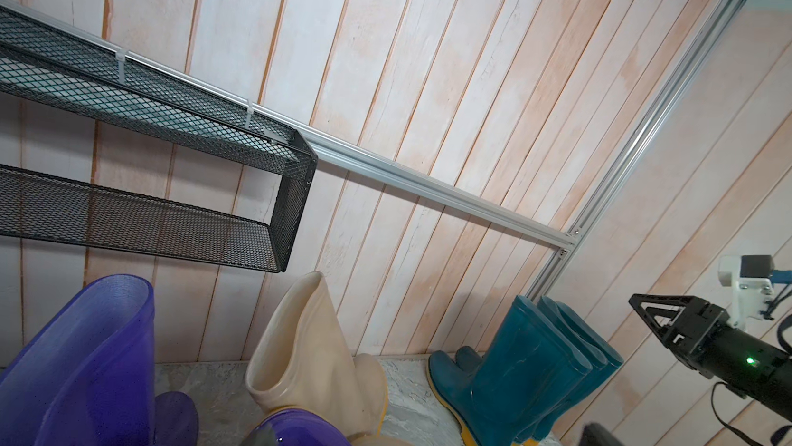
(1) Determine whether the beige boot seen at 304,373 is within 40 centimetres of the end-effector fingertips. Return a boolean.
Solution: True
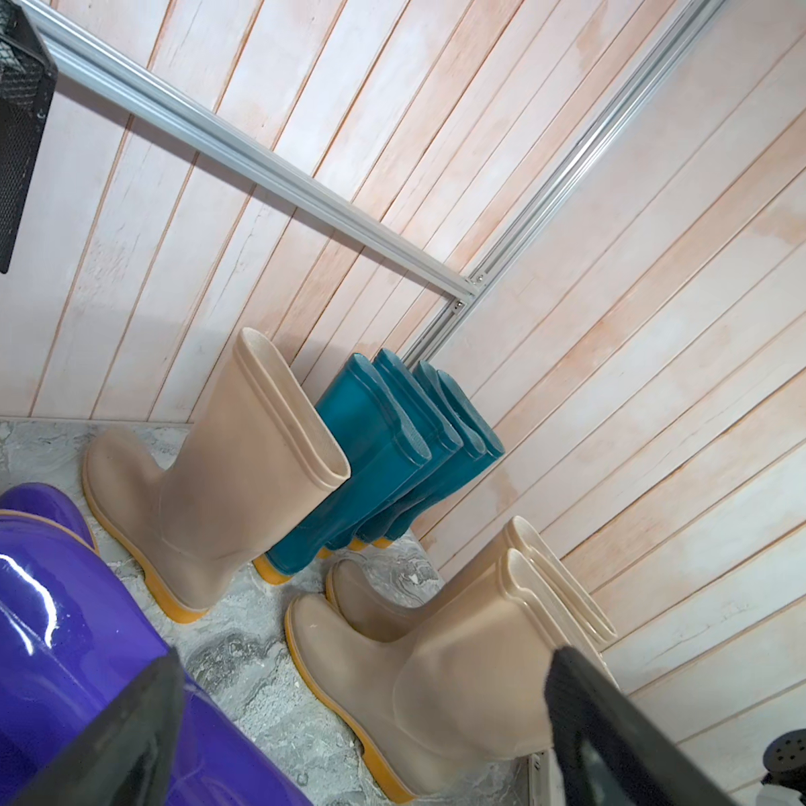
(2) Determine whether the beige rain boot seen at 199,516 is within 66 centimetres of the end-effector fingertips. Return a boolean.
Solution: True
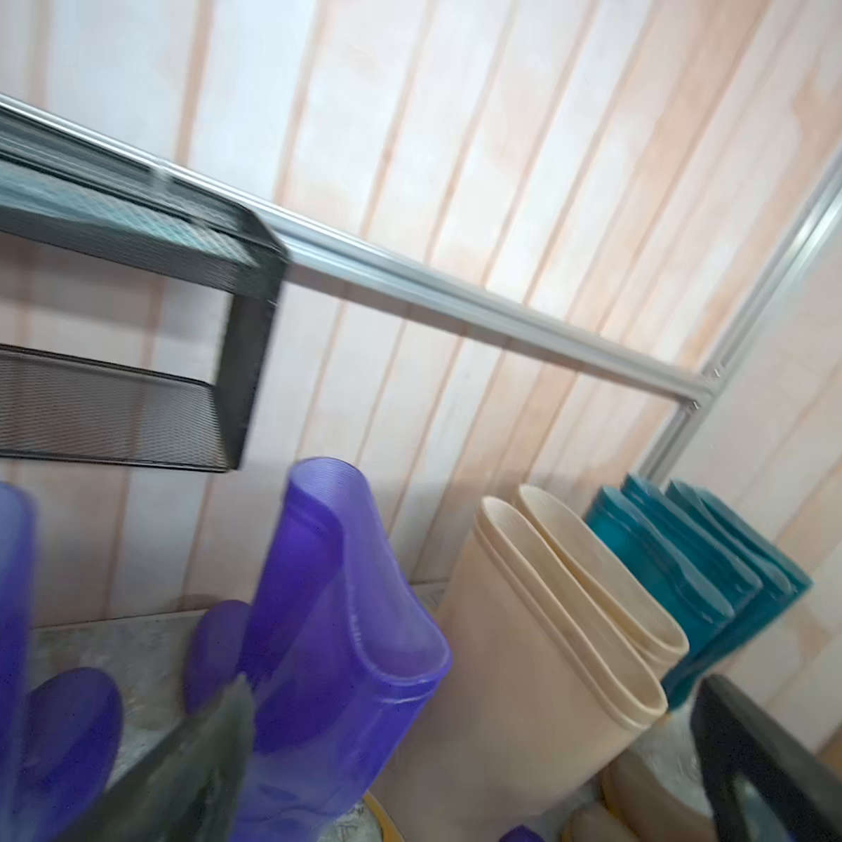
(3) Determine whether the beige boot seen at 655,636 is within 50 centimetres of the end-effector fingertips. Return a boolean.
Solution: True
